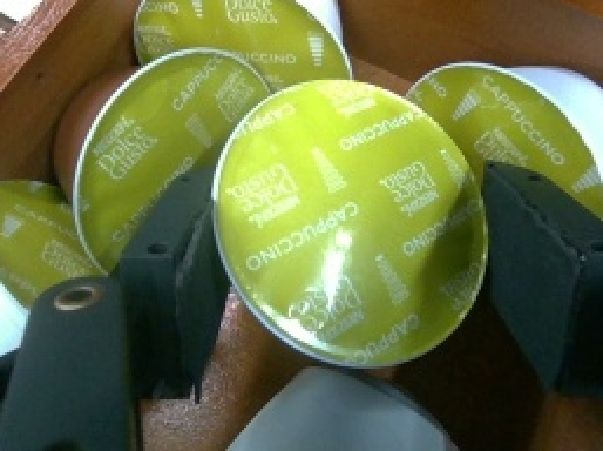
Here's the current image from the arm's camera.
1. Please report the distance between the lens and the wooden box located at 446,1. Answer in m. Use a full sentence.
The depth of the wooden box located at 446,1 is 0.117 metres.
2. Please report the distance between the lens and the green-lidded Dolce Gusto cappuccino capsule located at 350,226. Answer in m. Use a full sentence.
The depth of the green-lidded Dolce Gusto cappuccino capsule located at 350,226 is 0.083 metres.
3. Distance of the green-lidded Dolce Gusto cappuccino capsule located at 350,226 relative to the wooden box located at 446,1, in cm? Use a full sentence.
The wooden box located at 446,1 and the green-lidded Dolce Gusto cappuccino capsule located at 350,226 are 6.4 centimetres apart.
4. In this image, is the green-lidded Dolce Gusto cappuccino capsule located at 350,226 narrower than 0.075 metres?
Yes.
